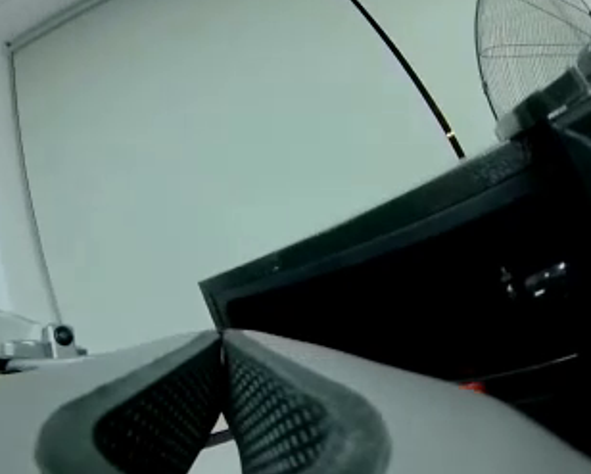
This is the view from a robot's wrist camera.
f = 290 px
### Check whether the distance from the camera to pixel (x=227, y=10) exceeds 200 cm.
A. No B. Yes
A. No

### What's the depth to pixel (x=403, y=50)?
A. 54.2 cm B. 26.5 cm C. 110.8 cm
C. 110.8 cm

### Work out how far pixel (x=227, y=10) is from pixel (x=210, y=164).
A. 49.5 cm B. 22.1 cm C. 74.1 cm D. 33.1 cm
C. 74.1 cm

